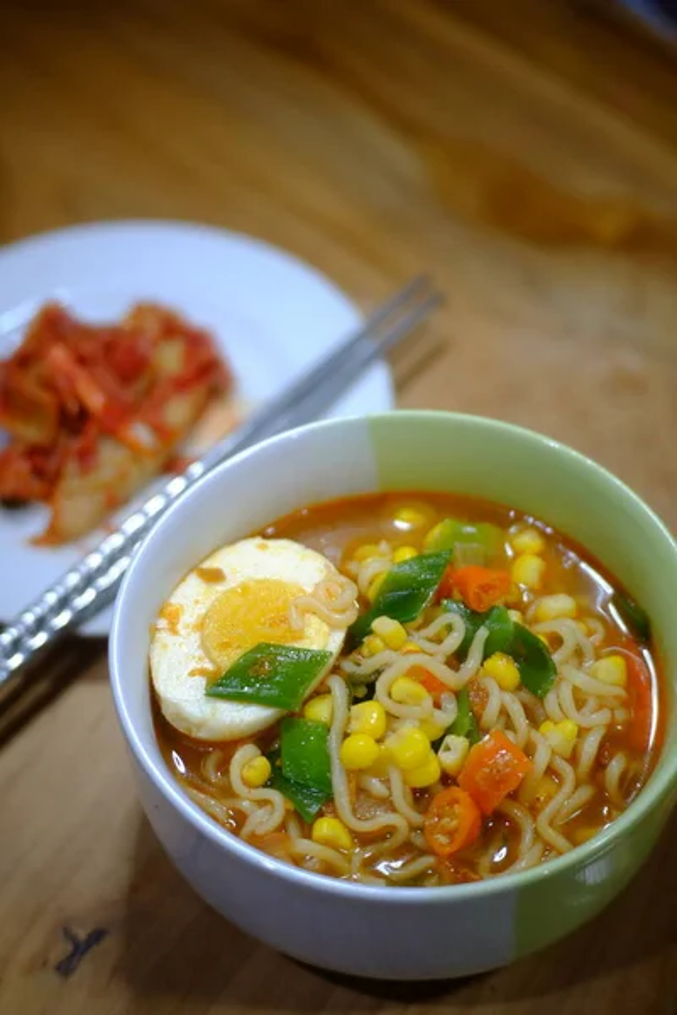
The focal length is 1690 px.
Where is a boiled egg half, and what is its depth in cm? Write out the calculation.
Position in the image: (234, 628)
Opposite edges: (170, 721), (298, 543)
Apparent size = √((298 - 170)² + (721 - 543)²) = 219 px
Physical size ≈ 5.1 cm
Distance = focal length · physical size / apparent size = 1690 · 5.1 / 219 = 39.4 cm
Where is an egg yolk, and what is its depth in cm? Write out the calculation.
Position in the image: (249, 619)
Opposite edges: (203, 647), (302, 589)
Apparent size = √((302 - 203)² + (647 - 589)²) = 115 px
Physical size ≈ 2.7 cm
Distance = focal length · physical size / apparent size = 1690 · 2.7 / 115 = 39.7 cm
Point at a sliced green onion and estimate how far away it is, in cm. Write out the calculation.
Position in the image: (271, 675)
Opposite edges: (205, 691), (330, 662)
Apparent size = √((330 - 205)² + (691 - 662)²) = 128 px
Physical size ≈ 2.9 cm
Distance = focal length · physical size / apparent size = 1690 · 2.9 / 128 = 38.3 cm
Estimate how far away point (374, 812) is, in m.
0.376
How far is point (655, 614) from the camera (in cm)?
39.8
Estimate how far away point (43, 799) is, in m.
0.441
